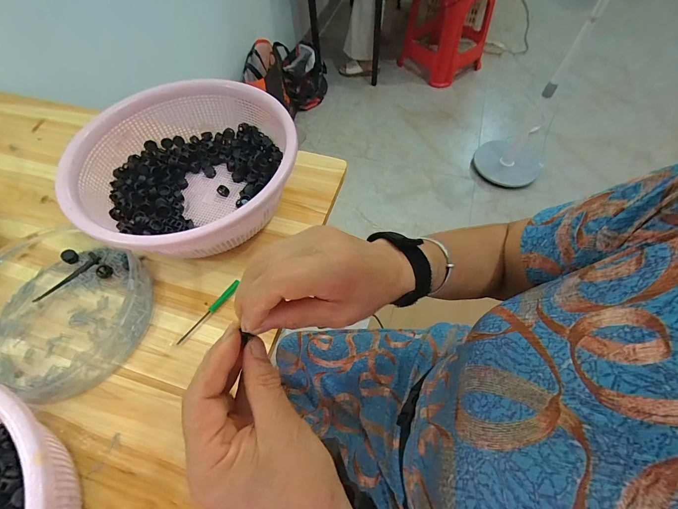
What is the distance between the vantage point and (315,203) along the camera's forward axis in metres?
0.48

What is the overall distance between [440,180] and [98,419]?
1.53 metres

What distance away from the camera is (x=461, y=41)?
1.84 meters

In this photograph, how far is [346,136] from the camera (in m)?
1.76

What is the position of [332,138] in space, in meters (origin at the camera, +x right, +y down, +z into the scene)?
(-0.038, -0.638, 1.743)

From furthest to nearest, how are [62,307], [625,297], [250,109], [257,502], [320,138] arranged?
[320,138], [250,109], [62,307], [625,297], [257,502]

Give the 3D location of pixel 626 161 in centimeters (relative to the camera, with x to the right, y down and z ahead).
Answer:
(141.4, -45.6, 156.1)

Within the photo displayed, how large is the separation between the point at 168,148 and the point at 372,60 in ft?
5.64

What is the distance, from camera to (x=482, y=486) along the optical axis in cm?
19.8

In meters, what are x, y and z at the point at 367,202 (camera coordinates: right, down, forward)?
(0.135, -0.247, 1.490)

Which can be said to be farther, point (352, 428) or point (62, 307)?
point (352, 428)

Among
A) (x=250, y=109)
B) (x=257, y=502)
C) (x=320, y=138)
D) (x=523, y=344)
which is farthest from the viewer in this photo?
(x=320, y=138)

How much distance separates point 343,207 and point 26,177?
107.9cm

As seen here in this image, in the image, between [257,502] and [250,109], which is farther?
[250,109]

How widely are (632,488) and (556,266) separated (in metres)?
0.17

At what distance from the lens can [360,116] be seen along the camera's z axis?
1762 mm

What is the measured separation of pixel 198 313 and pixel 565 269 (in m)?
0.39

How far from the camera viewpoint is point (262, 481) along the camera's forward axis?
6.61 inches

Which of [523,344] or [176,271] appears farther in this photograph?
[176,271]

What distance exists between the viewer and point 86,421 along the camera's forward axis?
33.4cm

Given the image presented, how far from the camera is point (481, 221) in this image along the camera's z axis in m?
1.49

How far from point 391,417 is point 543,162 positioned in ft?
5.13

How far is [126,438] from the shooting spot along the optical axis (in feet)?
1.07
